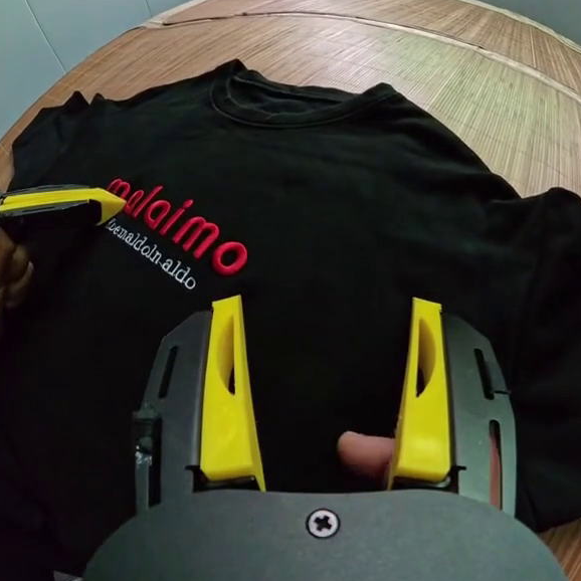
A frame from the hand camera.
Tell me the distance between the surface at (327,360) and the surface at (423,288). Answer in cm. Digits only.
Answer: 12.2
Please tell me whether the surface at (507,283) or the surface at (93,314) is farther from the camera.
Answer: surface at (93,314)
Quick one: how much further out is the surface at (122,247) than the surface at (306,282) in cm? Digits only.
Answer: 6.3
If I'm looking through this camera, how far away is the surface at (423,288) in cm? Digits only.
Answer: 26.6
What's the distance to the surface at (327,360) from the camera position in cm? Digits only.
Answer: 25.4
I need the actual distance from the surface at (507,283) to the surface at (376,416), not the on-screen one. Answer in cm. Digits only.
Answer: 19.3
Could you tell me how far apart the surface at (122,247) and the surface at (306,282) really are in cm? Digits only.
Answer: 26.0
